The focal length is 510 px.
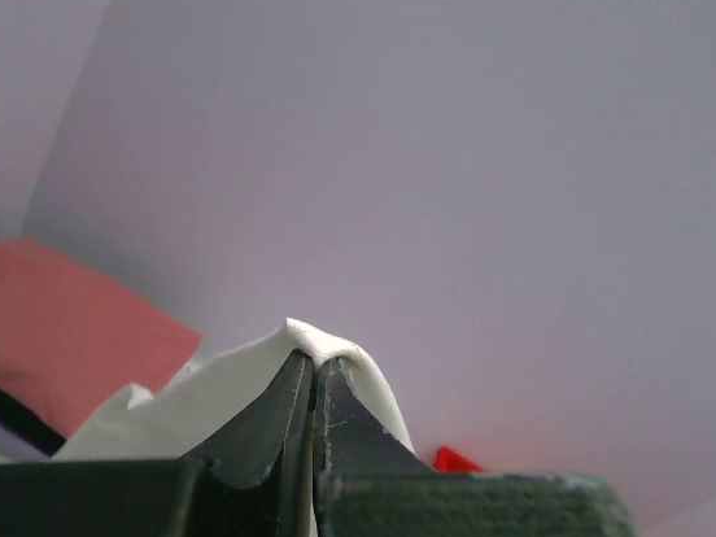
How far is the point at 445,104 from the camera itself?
0.596 meters

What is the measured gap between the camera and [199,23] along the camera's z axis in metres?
0.573

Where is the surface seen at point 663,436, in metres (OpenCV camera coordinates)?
(0.503, 0.277, 0.831)

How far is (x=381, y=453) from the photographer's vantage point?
2.99 inches

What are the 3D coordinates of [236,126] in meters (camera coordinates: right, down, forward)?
(-0.151, -0.177, 0.629)

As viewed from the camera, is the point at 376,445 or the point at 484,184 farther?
the point at 484,184

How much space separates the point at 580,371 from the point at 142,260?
2.251 ft

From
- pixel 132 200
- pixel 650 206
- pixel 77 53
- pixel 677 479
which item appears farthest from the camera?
pixel 677 479

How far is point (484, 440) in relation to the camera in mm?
871

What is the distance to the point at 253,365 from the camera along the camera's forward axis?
0.584 ft

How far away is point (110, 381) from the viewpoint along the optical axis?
58.3cm

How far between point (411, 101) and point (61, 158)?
47.2cm

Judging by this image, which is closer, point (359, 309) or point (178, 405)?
point (178, 405)

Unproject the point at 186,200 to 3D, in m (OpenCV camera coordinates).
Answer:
(-0.236, -0.093, 0.688)

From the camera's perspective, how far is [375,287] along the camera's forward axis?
0.733 metres

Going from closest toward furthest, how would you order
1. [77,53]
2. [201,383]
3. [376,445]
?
[376,445], [201,383], [77,53]

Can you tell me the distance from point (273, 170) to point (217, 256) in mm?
162

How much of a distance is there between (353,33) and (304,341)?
508mm

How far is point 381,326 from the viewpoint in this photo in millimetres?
767

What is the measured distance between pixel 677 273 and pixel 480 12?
42.8cm

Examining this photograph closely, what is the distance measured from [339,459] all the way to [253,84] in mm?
596

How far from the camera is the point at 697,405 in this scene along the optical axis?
0.792m

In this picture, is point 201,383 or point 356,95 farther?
point 356,95
